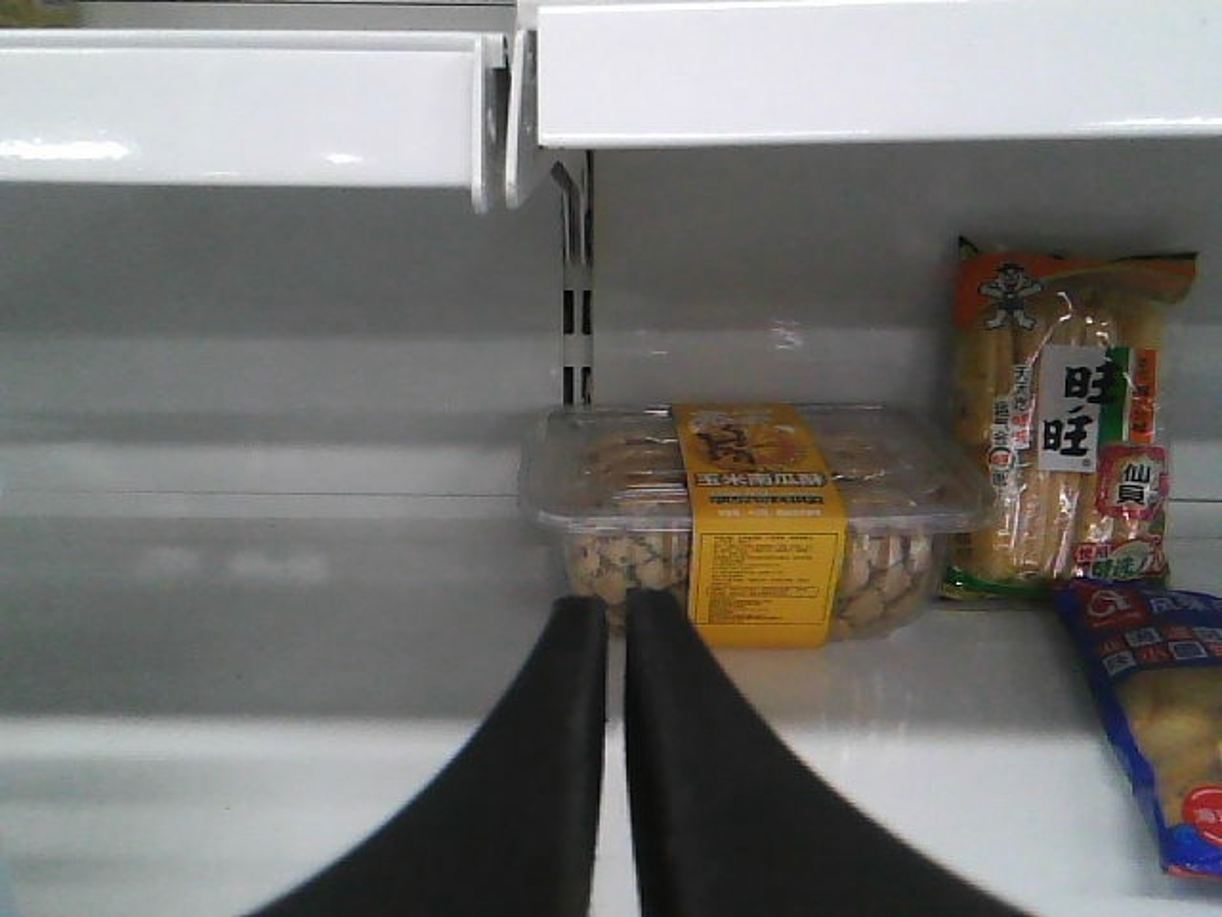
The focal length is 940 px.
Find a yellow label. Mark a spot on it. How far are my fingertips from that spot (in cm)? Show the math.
Where the fingertips would meet: pixel (611, 666), depth ≈ 12.0 cm
Yellow label: pixel (753, 514), depth ≈ 45.2 cm
Ahead = object depth - fingertip depth = 45.2 - 12.0 = 33.2 cm
Right of the fingertips ≈ 6.9 cm
Down from the fingertips ≈ 1.0 cm
Distance = √(ahead² + right² + down²) = √(33.2² + 6.9² + 1.0²) = 33.9 cm
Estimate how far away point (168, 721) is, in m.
0.452
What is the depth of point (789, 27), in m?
0.192
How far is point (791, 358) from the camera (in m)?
0.584
